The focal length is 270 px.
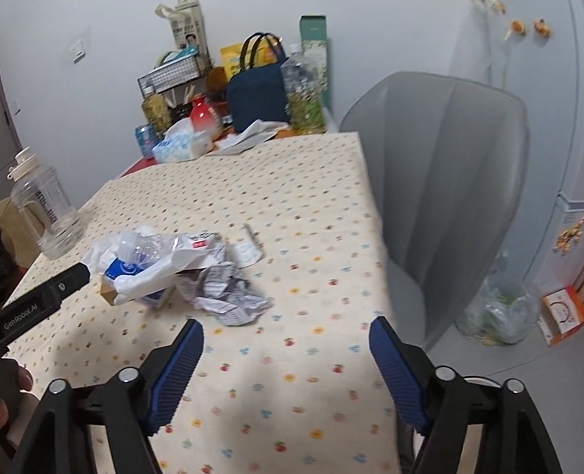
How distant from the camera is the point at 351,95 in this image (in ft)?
3.04

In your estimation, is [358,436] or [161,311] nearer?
[358,436]

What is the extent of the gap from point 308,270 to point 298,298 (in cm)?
3.7

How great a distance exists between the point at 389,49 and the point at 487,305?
3.286ft

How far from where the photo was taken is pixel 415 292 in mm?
572

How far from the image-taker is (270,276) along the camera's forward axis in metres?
0.27

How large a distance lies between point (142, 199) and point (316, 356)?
48.0cm

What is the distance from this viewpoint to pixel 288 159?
0.51 m

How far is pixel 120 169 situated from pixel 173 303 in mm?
1234

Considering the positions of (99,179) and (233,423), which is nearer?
(233,423)

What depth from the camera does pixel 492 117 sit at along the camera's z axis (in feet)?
1.10

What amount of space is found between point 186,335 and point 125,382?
3.3 centimetres

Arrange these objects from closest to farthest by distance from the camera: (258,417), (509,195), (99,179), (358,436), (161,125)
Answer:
(358,436) < (258,417) < (509,195) < (161,125) < (99,179)

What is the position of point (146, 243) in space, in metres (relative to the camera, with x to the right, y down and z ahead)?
(-0.133, 0.005, 0.223)

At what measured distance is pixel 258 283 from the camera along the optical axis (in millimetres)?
269

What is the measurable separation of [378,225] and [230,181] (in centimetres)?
27.4

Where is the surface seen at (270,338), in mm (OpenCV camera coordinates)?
(-18, 85, 216)

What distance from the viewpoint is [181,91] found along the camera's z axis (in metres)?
0.82

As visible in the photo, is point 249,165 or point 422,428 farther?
point 249,165

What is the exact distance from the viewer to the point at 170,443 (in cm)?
14.5

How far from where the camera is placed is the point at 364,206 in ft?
1.17

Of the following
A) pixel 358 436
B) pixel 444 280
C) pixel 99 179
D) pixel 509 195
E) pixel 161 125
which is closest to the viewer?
pixel 358 436

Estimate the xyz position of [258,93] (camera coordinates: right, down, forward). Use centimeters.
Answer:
(-8.7, -38.4, 64.5)
